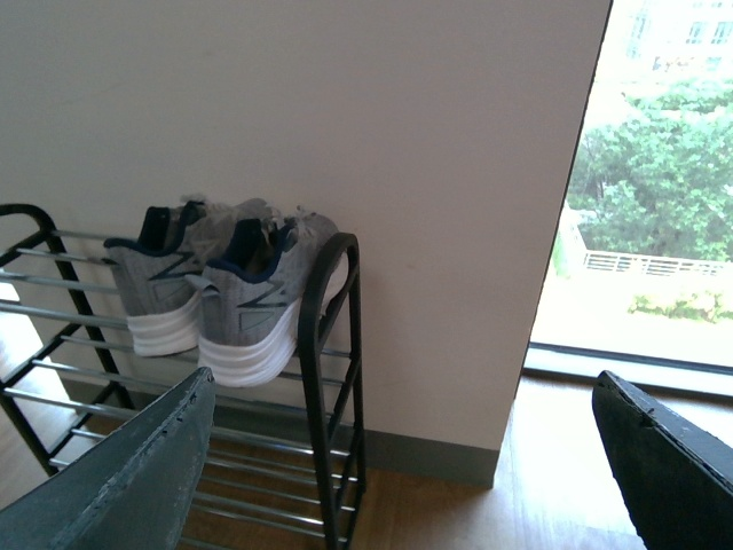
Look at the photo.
Of the spot at column 218, row 515 and the spot at column 138, row 138, the one farther from the camera is the spot at column 218, row 515.
Of the spot at column 165, row 458 and the spot at column 412, row 481, the one farther from the camera is the spot at column 412, row 481.
Of the spot at column 686, row 432 and the spot at column 520, row 64, the one farther from the camera is the spot at column 520, row 64.
Between the spot at column 520, row 64 and the spot at column 165, row 458, the distance is 43.8 cm.
The estimated depth of the spot at column 353, row 267 from the camera is 49.5 cm.
The real-world distance between the spot at column 686, row 432 and the spot at column 353, row 267 is approximately 42.5 cm.
Measured in 3D, the distance from the spot at column 218, row 515 to the spot at column 138, row 138 is 61.2 cm.
